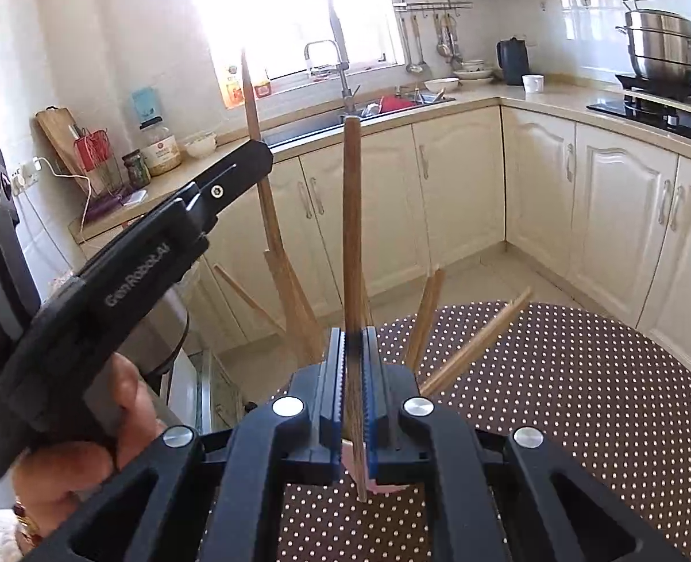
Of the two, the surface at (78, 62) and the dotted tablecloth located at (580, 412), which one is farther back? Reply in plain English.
Depth comparison of the surface at (78, 62) and the dotted tablecloth located at (580, 412): the farther is the surface at (78, 62).
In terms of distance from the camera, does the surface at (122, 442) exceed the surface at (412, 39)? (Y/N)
N
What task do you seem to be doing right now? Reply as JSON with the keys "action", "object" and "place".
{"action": "picking up or putting back", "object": "thin wooden utensil", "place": "pinkish holder on the table"}
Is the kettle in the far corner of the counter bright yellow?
No, it's dark, nearly black.
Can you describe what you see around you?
I'm in a bright kitchen with cream cabinets, a sink under a window and a stacked metal pot on the stove. In front of me is a round table with a dark, white-dotted cover, where several wooden utensils stand in a pinkish holder. A hand is holding a black device at the left, and my gripper has its jaws around a thin wooden piece.
